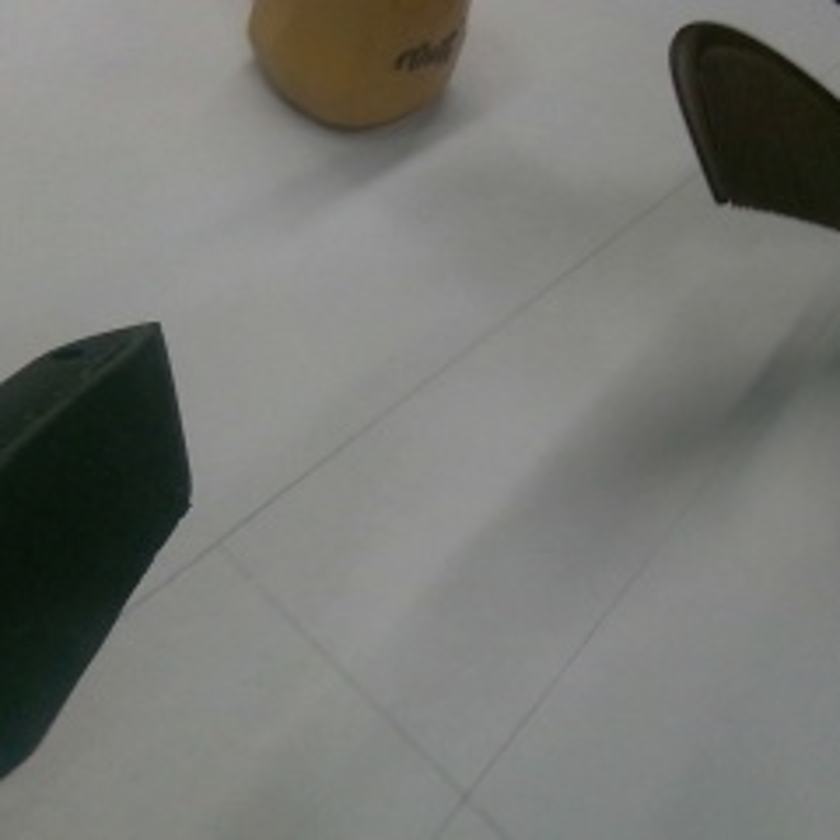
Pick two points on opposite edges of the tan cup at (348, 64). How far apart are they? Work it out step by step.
Actual span: about 7.4 cm
Edge pixels: (260, 64), (453, 64)
Span in the image = 453 - 260 = 193 px
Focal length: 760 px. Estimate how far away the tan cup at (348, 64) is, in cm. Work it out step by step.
Depth = focal length * actual span / span in the image = 760 * 7.4 / 193 = 29.1 cm
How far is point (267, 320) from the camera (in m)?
0.24
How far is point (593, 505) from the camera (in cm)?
24.8
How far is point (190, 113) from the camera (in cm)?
28.1
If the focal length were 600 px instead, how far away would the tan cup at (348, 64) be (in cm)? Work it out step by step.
Depth = focal length * actual span / span in the image = 600 * 7.4 / 193 = 23.0 cm
